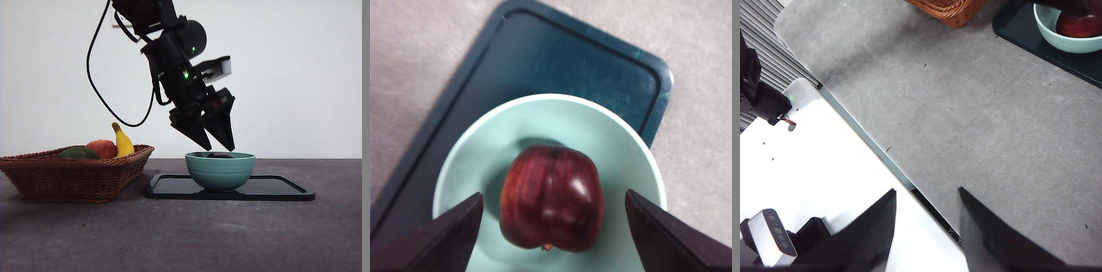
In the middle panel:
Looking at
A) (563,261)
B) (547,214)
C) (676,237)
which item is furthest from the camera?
(563,261)

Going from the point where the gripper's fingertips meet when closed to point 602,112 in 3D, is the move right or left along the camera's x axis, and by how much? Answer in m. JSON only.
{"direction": "right", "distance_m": 0.028}

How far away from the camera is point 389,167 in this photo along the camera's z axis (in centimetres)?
19.3

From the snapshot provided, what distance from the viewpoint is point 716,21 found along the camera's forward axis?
0.239m

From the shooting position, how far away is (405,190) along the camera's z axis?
0.189 meters

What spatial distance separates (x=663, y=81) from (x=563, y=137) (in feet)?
0.332

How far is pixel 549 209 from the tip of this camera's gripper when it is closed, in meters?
0.021

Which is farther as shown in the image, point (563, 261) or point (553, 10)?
point (553, 10)

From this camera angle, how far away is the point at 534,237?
0.142m

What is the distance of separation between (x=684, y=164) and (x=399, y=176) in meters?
0.220

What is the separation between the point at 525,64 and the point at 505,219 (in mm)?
129

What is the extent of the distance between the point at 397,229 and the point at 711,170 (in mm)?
242

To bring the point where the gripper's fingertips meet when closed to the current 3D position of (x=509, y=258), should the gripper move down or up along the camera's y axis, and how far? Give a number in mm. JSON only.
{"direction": "down", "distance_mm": 56}

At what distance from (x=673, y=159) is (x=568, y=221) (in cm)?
11.5

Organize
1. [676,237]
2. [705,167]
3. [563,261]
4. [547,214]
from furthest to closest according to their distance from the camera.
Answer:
[705,167]
[563,261]
[547,214]
[676,237]

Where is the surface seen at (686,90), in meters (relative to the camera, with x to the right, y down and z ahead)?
(0.113, -0.039, 0.222)

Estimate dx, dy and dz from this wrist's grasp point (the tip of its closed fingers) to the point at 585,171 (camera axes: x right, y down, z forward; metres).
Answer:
(0.017, -0.009, 0.030)

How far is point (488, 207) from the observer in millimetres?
191

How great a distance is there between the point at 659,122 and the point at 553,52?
106 mm

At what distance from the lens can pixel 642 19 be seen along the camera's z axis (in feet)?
0.770

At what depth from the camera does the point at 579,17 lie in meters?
0.231

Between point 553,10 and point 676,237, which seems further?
point 553,10

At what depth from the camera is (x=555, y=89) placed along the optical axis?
0.700ft

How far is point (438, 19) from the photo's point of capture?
22.2cm

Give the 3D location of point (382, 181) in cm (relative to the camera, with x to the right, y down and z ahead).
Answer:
(-12.8, 3.3, 19.1)

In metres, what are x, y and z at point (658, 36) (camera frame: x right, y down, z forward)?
(0.093, -0.089, 0.232)

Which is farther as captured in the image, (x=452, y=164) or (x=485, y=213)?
(x=485, y=213)
